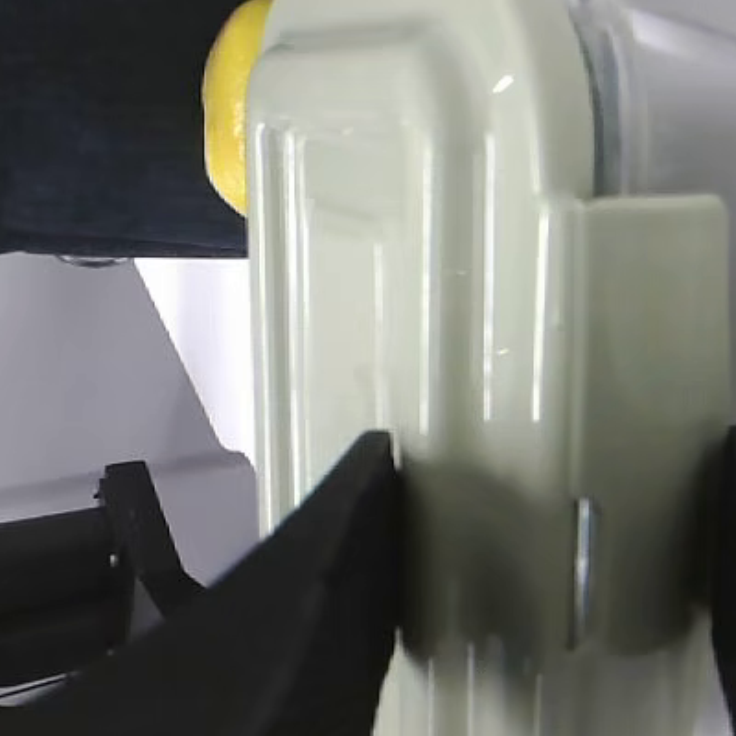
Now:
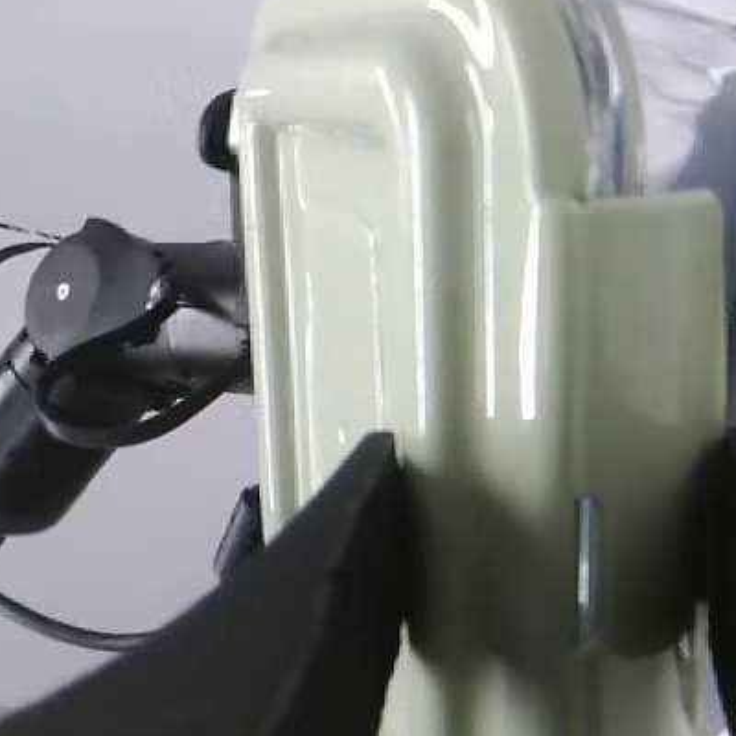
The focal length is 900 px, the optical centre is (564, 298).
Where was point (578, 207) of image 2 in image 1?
moved
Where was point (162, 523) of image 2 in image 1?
out of view
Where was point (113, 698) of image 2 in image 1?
on the gripper
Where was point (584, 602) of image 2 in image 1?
moved
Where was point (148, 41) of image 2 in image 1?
out of view
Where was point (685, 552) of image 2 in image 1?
on the gripper
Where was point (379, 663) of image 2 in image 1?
on the gripper
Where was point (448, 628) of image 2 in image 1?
moved
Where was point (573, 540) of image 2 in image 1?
moved
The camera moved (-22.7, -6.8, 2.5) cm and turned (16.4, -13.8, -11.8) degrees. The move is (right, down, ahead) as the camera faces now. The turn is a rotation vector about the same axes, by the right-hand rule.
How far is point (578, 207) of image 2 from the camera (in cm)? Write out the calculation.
In image 1: it moved, so can't triangulate
Estimated depth ≈ 8.7 cm
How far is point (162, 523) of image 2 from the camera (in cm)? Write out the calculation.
In image 1: out of view, so can't triangulate
Estimated depth ≈ 94.3 cm
